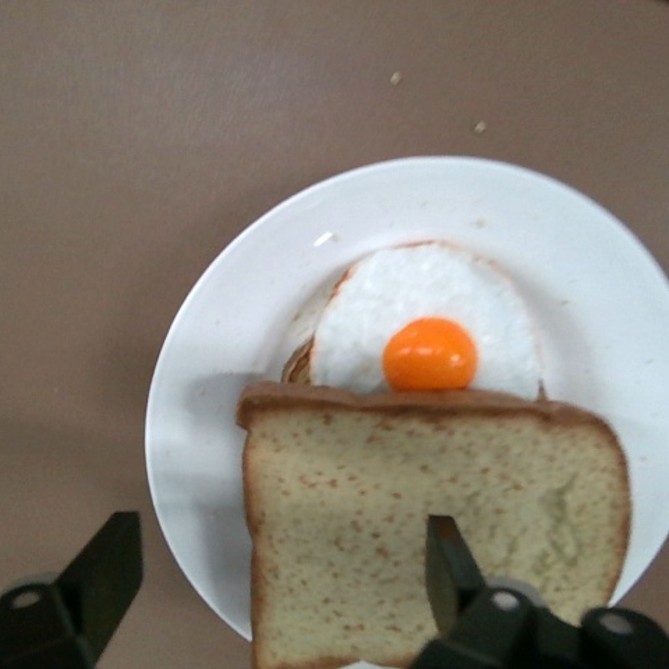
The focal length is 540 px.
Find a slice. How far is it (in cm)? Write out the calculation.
Location: (346, 473)
Endpoints: (248, 526), (629, 513)
Span in pixels = √((629 − 248)² + (526 − 513)²) = 381 px
Actual span ≈ 14.6 cm
Depth = focal length × actual span ÷ span in pixels = 540 × 14.6 ÷ 381 = 20.7 cm
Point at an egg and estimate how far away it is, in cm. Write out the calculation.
Location: (421, 317)
Endpoints: (321, 315), (531, 322)
Span in pixels = √((531 − 321)² + (322 − 315)²) = 210 px
Actual span ≈ 8.5 cm
Depth = focal length × actual span ÷ span in pixels = 540 × 8.5 ÷ 210 = 21.9 cm
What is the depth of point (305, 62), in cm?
22.0
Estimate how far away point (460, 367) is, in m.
0.213
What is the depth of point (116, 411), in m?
0.241
